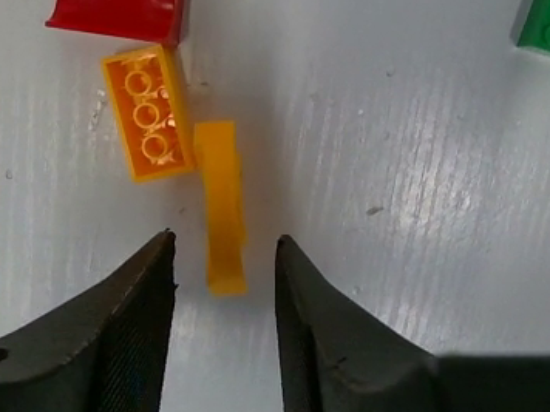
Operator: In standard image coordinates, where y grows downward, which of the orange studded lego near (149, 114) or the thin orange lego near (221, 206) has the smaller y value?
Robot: The orange studded lego.
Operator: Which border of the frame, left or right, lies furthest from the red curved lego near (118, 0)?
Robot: Right.
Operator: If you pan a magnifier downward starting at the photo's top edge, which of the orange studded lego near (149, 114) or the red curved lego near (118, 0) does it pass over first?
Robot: The red curved lego.
